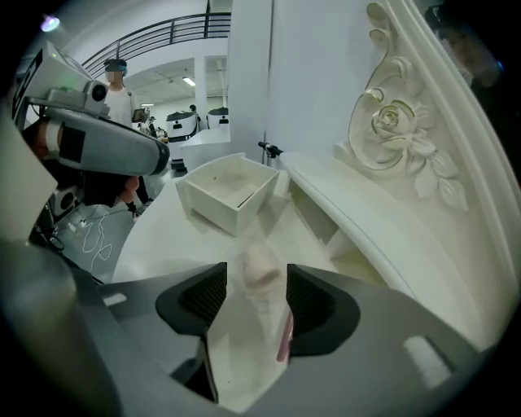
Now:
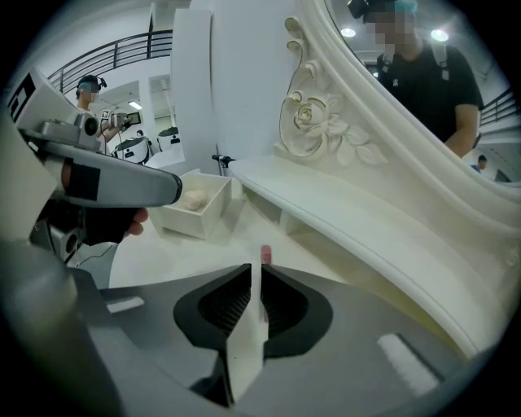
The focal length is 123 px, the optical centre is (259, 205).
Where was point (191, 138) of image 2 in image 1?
[239, 122]
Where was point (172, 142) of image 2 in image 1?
[220, 121]
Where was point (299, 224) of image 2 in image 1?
[349, 247]
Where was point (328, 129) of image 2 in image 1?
[412, 144]
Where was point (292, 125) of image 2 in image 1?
[367, 127]
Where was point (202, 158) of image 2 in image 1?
[247, 143]
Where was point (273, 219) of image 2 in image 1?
[318, 236]
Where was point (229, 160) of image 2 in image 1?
[278, 150]
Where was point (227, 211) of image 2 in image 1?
[266, 208]
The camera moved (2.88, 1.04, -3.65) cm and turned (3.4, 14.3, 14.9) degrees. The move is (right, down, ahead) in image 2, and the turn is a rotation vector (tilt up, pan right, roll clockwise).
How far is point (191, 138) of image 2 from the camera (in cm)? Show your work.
Match in image 1: (239, 122)
Lens distortion: too large to triangulate
Depth ≈ 71.0 cm
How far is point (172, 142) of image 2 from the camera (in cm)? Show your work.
Match in image 1: (220, 121)
Lens distortion: too large to triangulate
Depth ≈ 172.1 cm
